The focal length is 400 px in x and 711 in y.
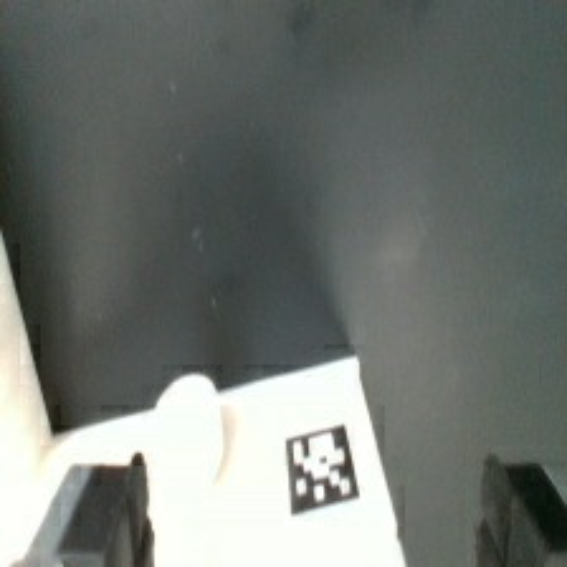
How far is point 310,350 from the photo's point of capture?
14.8 cm

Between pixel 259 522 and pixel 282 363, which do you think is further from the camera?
pixel 282 363

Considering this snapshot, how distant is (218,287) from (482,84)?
9.5 centimetres

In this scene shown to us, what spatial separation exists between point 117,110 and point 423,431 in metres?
0.13

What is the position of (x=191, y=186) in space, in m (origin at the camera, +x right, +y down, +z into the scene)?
(-0.031, -0.017, 0.129)

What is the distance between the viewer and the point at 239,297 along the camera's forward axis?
5.53 inches

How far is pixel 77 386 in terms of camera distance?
143 millimetres

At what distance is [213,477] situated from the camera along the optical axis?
12.4 centimetres

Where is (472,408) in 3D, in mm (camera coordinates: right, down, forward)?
(74, 29, 162)

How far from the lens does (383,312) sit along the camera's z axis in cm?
14.7

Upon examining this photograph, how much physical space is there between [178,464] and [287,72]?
7.4cm

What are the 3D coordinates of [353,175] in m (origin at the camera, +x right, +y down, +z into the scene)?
(0.022, -0.019, 0.133)

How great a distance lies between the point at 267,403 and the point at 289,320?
19 millimetres

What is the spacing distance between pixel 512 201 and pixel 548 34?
3.2cm

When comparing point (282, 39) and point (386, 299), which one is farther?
point (386, 299)

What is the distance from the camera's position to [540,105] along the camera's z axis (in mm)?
133

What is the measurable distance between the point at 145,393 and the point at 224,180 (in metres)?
0.06

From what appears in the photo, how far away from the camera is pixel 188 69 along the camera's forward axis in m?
0.12

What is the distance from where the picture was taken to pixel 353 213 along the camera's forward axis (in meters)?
0.14

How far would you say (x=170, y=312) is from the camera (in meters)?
0.14

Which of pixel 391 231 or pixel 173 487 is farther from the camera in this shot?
pixel 391 231
